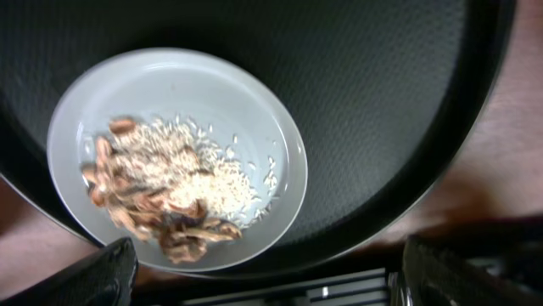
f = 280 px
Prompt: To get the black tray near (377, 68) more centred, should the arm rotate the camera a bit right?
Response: Yes

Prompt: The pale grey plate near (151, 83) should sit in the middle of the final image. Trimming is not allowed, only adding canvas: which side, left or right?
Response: Left

